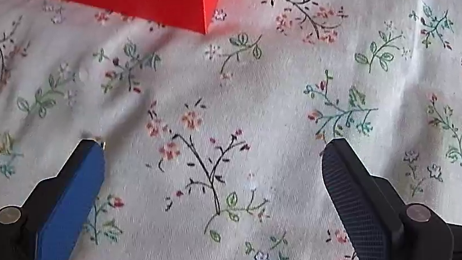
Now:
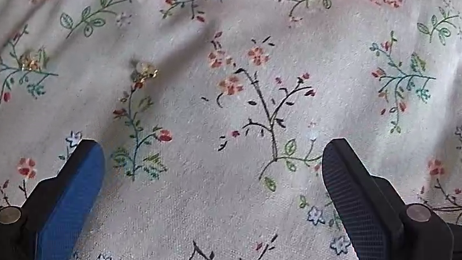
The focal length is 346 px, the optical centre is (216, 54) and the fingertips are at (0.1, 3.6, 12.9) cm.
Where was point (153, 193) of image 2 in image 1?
[115, 253]
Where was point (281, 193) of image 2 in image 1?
[226, 242]
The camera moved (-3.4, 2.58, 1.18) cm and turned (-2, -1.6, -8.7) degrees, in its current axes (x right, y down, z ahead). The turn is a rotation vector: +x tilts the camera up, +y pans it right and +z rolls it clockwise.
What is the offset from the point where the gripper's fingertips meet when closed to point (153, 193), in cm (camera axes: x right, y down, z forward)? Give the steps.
Same point in image 1: (115, 253)
Lens distortion: too large to triangulate
Depth ≈ 14.3 cm
Right of the camera ≈ -2.8 cm
Down from the camera ≈ 6.2 cm
From the fingertips = (right, down, depth) - fingertips = (-2.8, 6.2, 14.3) - (0.1, 3.6, 12.9) = (-2.9, 2.6, 1.4) cm
Would the fingertips close on that exact spot? no
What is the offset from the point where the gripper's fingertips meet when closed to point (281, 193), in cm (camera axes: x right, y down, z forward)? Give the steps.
Same point in image 1: (226, 242)
Lens distortion: too large to triangulate
Depth ≈ 14.5 cm
Right of the camera ≈ 2.9 cm
Down from the camera ≈ 6.2 cm
From the fingertips = (right, down, depth) - fingertips = (2.9, 6.2, 14.5) - (0.1, 3.6, 12.9) = (2.8, 2.6, 1.6) cm
Would the fingertips close on that exact spot? no
